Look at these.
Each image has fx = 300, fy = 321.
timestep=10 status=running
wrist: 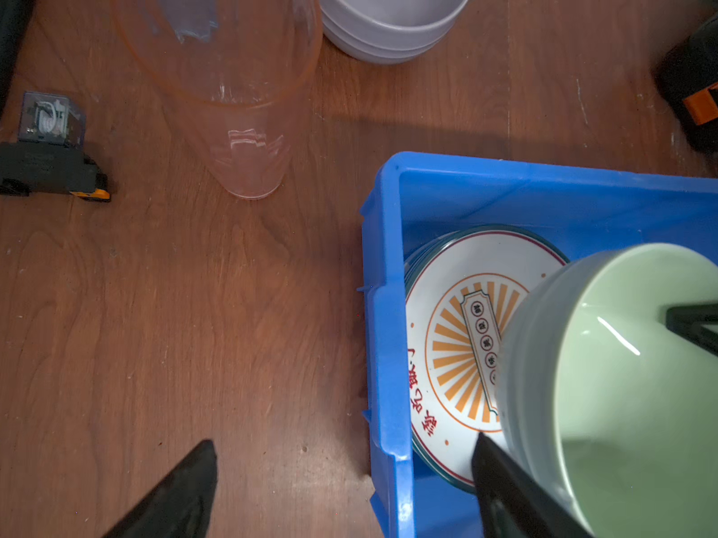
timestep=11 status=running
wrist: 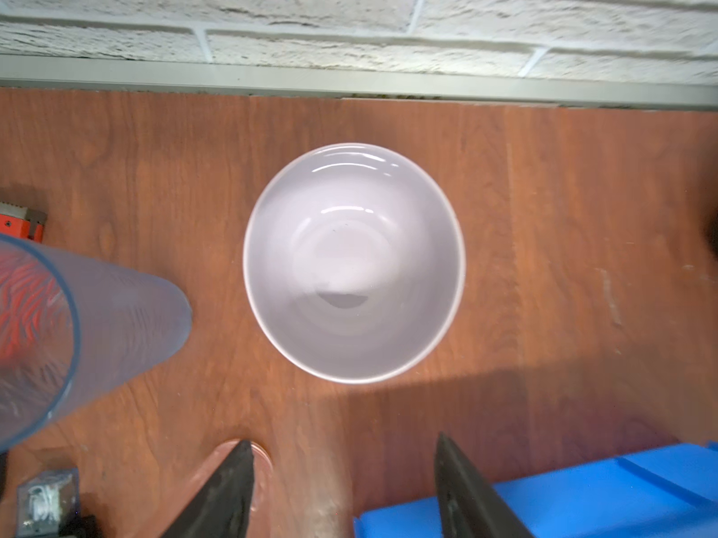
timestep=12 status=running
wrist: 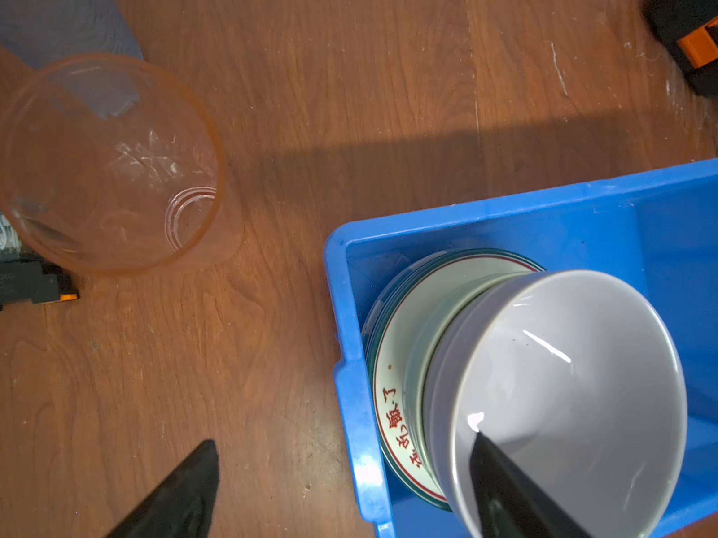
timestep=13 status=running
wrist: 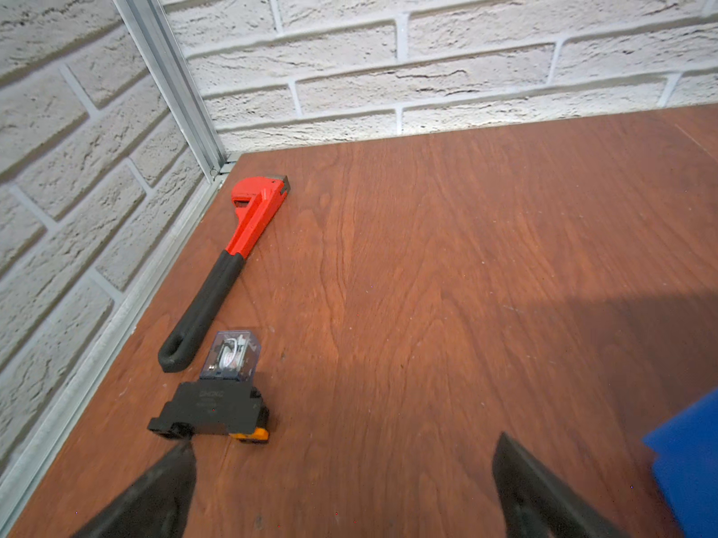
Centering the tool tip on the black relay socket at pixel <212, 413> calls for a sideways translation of 80 millimetres left.
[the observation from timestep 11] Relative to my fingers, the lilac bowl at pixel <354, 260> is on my right.
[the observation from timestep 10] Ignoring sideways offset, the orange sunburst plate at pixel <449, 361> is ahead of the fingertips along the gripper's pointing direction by 129 millimetres.
